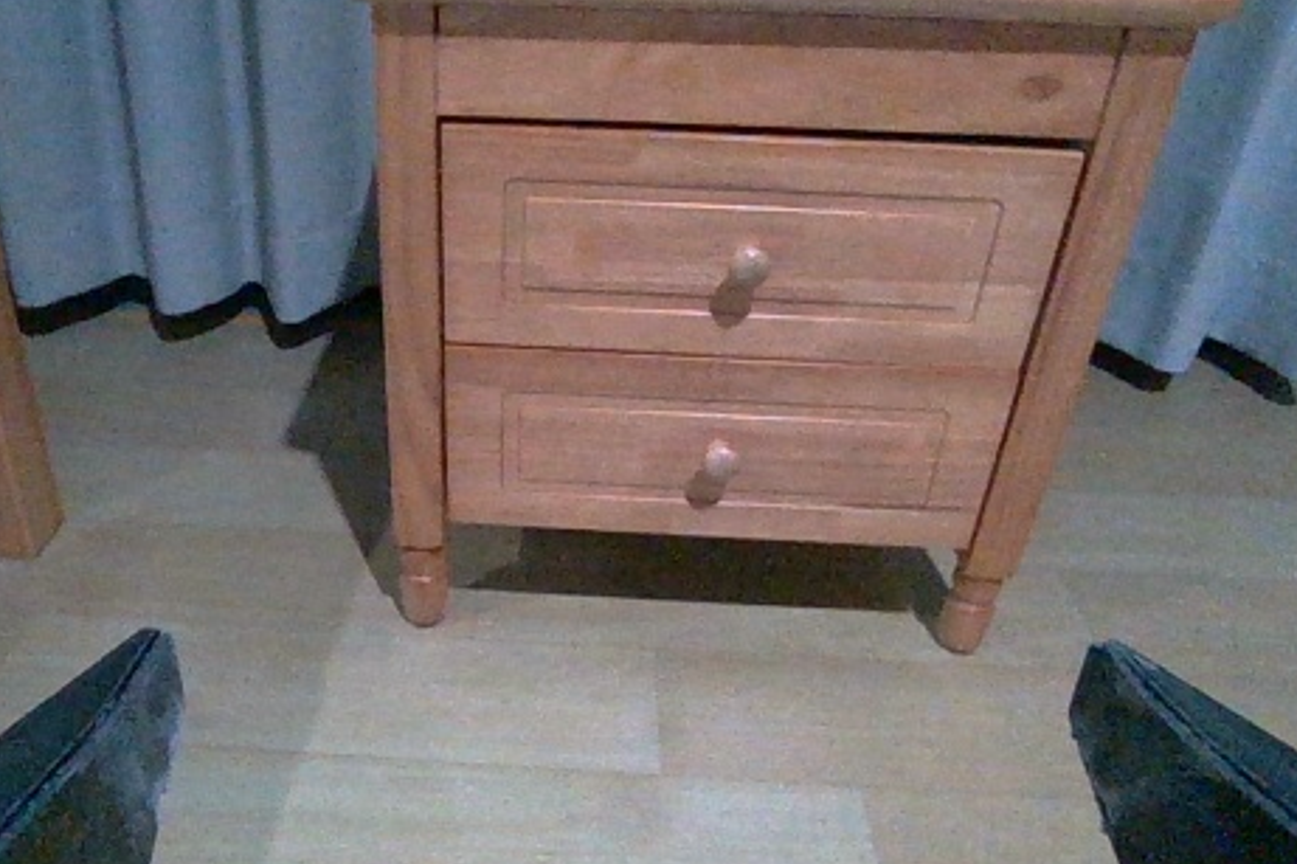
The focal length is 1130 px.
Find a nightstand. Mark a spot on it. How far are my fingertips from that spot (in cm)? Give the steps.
Where the fingertips would meet: pixel (620, 680), depth ≈ 10.2 cm
Nightstand: pixel (763, 175), depth ≈ 63.5 cm
Ahead = object depth − fingertip depth = 63.5 − 10.2 = 53.3 cm
Right of the fingertips ≈ 12.8 cm
Down from the fingertips ≈ -17.3 cm
Distance = √(ahead² + right² + down²) = √(53.3² + 12.8² + (-17.3)²) = 57.5 cm
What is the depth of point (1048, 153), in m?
0.617
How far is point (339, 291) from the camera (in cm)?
120.2
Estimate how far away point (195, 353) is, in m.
1.237
